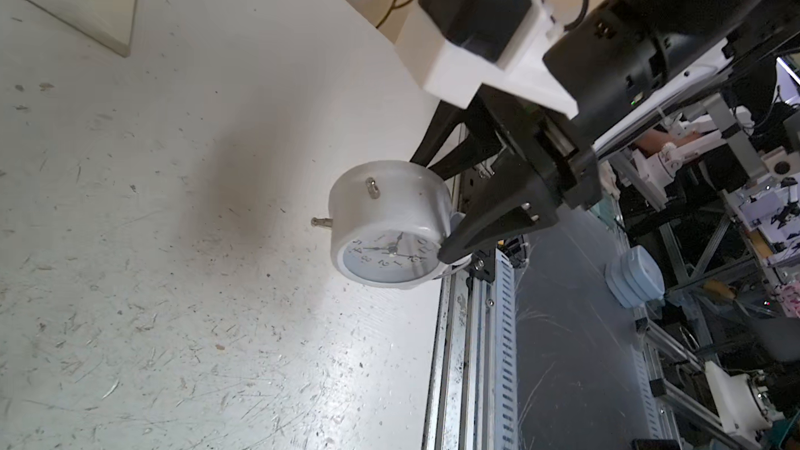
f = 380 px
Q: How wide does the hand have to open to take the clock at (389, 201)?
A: 75 millimeters
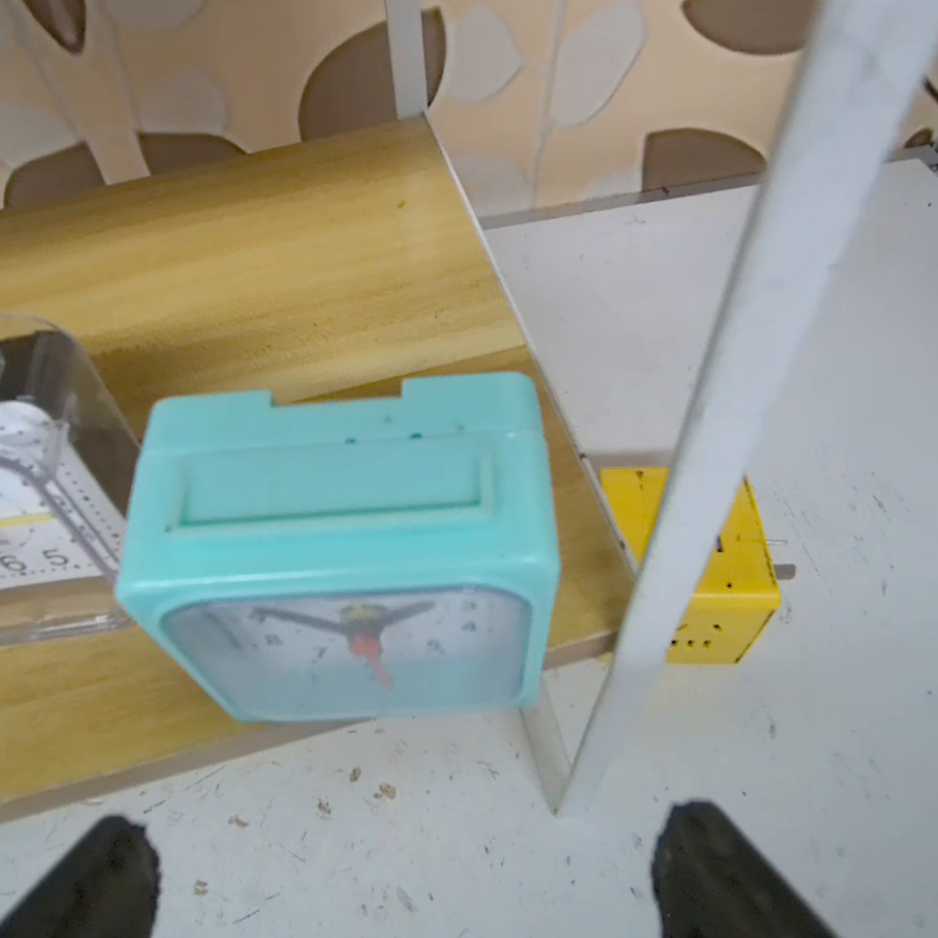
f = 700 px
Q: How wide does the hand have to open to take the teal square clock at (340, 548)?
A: 63 millimeters
